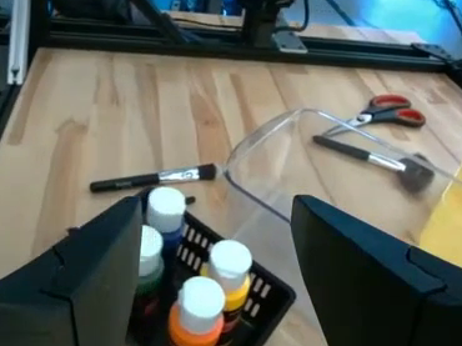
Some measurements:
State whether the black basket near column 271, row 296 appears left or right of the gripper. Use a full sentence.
The side of the gripper that the black basket near column 271, row 296 is on is the right.

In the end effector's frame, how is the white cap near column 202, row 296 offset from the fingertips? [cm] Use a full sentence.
In the end effector's own frame, reaching the white cap near column 202, row 296 takes a move of 0.3 cm to the left, 10.9 cm down and 9.7 cm forward.

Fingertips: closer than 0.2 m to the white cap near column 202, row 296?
yes

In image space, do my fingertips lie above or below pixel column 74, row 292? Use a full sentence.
In the photo, the fingertips are above pixel column 74, row 292.

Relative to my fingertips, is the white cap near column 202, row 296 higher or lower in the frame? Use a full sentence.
In the frame, the white cap near column 202, row 296 appears lower than the fingertips.

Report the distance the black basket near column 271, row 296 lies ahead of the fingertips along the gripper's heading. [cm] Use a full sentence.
The gripper's remaining advance to be level with the black basket near column 271, row 296 is 15.8 cm.

